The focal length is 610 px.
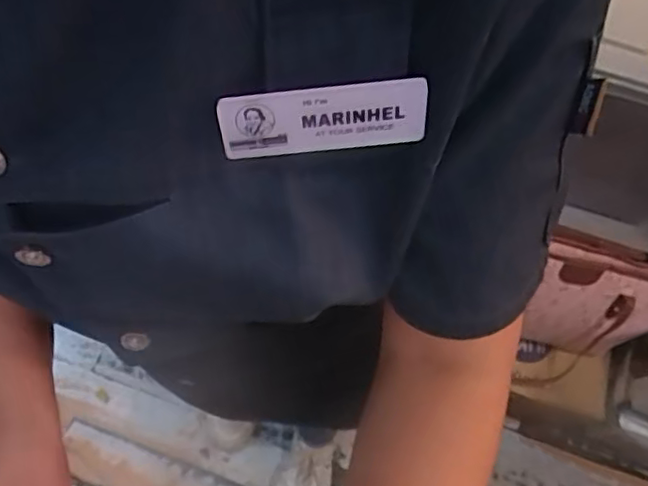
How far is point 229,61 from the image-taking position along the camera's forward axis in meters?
0.210

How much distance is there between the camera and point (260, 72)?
21.7 cm

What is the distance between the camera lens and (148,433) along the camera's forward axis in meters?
1.198

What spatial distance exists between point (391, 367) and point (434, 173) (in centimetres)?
13.2

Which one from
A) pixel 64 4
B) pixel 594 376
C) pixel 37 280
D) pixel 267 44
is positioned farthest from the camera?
pixel 594 376

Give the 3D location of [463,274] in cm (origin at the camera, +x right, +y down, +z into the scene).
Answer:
(6.2, 1.4, 27.5)

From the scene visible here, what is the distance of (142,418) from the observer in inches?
47.62

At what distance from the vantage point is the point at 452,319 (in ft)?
0.944

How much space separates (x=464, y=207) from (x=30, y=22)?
0.578 ft

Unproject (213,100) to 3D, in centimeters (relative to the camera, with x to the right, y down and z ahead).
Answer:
(-4.0, -5.1, 21.5)

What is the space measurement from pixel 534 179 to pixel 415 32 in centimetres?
9.0

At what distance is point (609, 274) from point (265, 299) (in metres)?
0.841

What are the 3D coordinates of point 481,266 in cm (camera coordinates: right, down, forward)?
(6.9, 1.0, 27.3)

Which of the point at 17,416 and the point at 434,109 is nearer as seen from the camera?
the point at 434,109

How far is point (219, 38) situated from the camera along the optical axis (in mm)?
204

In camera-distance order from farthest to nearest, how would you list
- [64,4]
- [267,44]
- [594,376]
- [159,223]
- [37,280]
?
[594,376], [37,280], [159,223], [267,44], [64,4]

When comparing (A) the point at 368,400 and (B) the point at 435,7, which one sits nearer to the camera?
(B) the point at 435,7

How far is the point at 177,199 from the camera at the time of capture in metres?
0.242

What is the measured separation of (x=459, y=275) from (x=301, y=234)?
0.075 meters

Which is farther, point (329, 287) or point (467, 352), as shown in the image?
point (467, 352)

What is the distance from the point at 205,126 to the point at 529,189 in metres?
0.138

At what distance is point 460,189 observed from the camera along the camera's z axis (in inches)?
9.80

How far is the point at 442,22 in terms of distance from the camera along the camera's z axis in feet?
0.675
